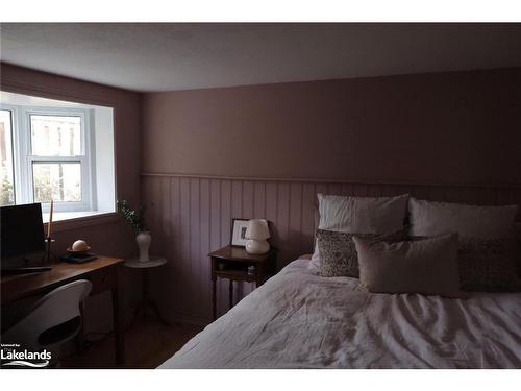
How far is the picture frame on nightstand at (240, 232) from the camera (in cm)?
316.0
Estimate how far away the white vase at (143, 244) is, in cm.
324.0
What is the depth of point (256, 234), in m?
2.89
